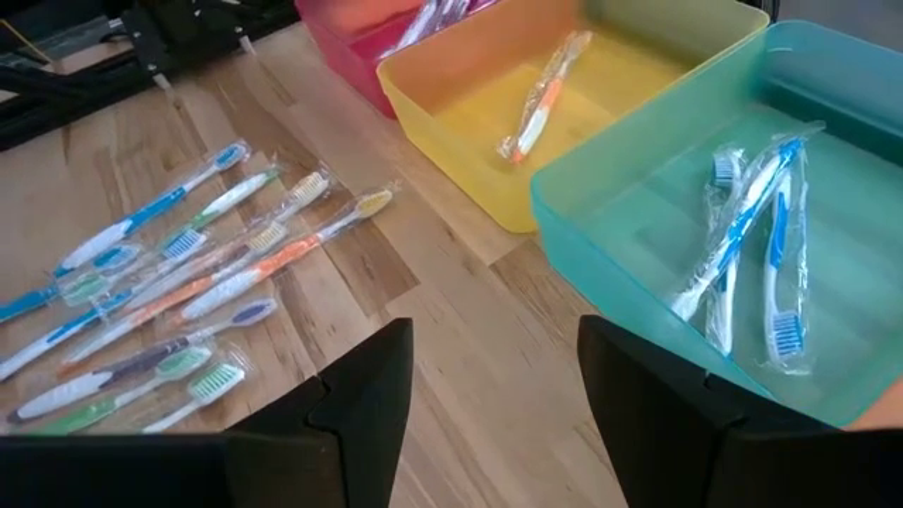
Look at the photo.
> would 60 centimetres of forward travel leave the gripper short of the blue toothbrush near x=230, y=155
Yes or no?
No.
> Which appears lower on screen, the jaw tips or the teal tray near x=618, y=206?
The jaw tips.
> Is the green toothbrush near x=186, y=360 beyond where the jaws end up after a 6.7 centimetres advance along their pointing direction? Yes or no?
Yes.
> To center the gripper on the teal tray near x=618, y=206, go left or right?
right
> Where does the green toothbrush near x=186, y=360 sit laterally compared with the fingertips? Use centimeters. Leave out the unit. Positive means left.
+18.7
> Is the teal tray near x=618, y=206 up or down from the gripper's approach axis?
down
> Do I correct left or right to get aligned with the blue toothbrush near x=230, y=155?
left
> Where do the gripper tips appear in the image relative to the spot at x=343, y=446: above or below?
Above.
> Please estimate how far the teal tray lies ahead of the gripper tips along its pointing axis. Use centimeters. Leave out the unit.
22.9
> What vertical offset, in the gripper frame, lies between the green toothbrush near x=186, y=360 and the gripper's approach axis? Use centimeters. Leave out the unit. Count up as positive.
-11.1
